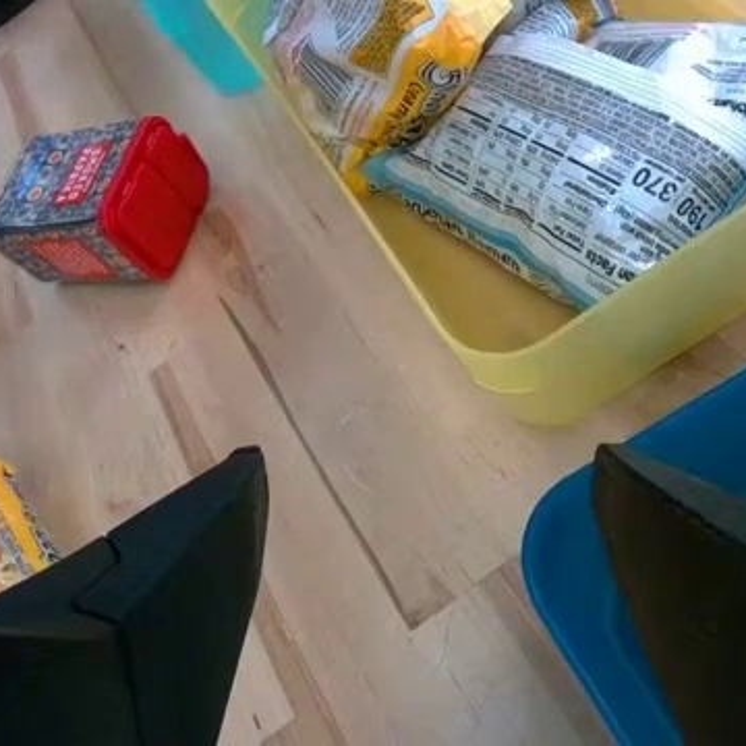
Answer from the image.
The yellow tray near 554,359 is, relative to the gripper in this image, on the right.
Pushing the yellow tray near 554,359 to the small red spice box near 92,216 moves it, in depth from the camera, farther
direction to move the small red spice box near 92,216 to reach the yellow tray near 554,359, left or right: right
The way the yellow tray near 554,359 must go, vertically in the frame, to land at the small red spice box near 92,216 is up.
